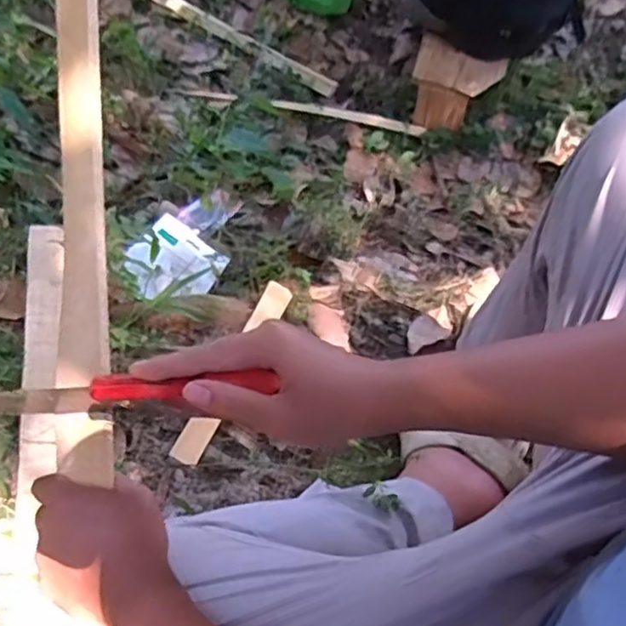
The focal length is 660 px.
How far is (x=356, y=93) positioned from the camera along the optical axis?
1.695m

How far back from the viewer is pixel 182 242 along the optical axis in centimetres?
114.0

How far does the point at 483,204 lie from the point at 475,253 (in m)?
0.172

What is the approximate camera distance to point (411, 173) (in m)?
1.526

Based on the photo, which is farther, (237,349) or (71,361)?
(71,361)

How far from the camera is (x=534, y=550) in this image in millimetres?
455

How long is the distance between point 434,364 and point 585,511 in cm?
15.6

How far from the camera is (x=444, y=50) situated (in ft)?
5.054

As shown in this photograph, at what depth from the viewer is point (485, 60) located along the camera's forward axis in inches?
60.21

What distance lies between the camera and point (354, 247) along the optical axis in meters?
1.270

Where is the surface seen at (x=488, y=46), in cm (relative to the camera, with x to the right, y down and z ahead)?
(37.7, -55.4, 157.2)

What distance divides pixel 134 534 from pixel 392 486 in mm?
335

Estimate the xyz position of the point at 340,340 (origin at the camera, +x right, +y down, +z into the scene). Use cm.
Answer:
(4.3, 5.1, 106.2)

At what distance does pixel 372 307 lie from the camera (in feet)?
3.614

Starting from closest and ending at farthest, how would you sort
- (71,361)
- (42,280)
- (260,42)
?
(71,361), (42,280), (260,42)

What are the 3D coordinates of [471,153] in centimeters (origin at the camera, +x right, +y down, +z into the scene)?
(35.2, -33.8, 157.7)

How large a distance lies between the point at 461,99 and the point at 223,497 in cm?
113.8

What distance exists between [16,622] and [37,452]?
0.574ft

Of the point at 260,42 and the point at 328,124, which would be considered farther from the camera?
the point at 260,42

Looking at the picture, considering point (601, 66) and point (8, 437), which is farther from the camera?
point (601, 66)

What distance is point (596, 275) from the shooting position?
1.821ft

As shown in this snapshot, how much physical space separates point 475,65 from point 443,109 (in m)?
0.105

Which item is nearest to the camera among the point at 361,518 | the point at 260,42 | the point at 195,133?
the point at 361,518
